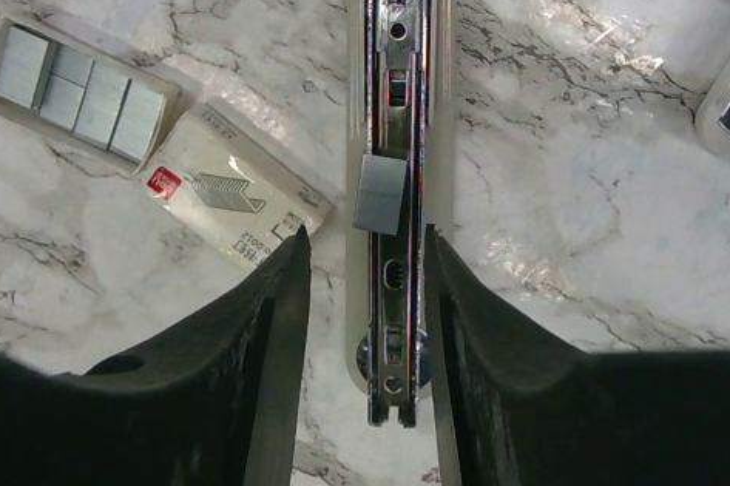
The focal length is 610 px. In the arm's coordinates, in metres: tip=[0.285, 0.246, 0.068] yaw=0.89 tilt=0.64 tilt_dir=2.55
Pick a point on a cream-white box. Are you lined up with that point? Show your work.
Cream-white box: at (210, 175)
Going straight down, the gripper lands at: (375, 221)
Offset right in the picture: about -0.052 m
Offset up in the picture: about 0.009 m
Picture right, in the arm's axes = (cos(yaw), sin(yaw)) = (cos(0.89), sin(0.89)) = (0.629, 0.777)
Picture up, in the arm's axes = (-sin(yaw), cos(yaw)) = (-0.777, 0.629)
Move = offset right * picture right + offset up * picture up = -0.052 * (0.629, 0.777) + 0.009 * (-0.777, 0.629) = (-0.040, -0.035) m
New position = tip + move = (0.285, 0.246) + (-0.040, -0.035) = (0.245, 0.211) m
Distance to move = sqrt((-0.040)^2 + (-0.035)^2) = 0.053 m
Lined up (within 0.02 m)? 0.053 >= 0.02, so no
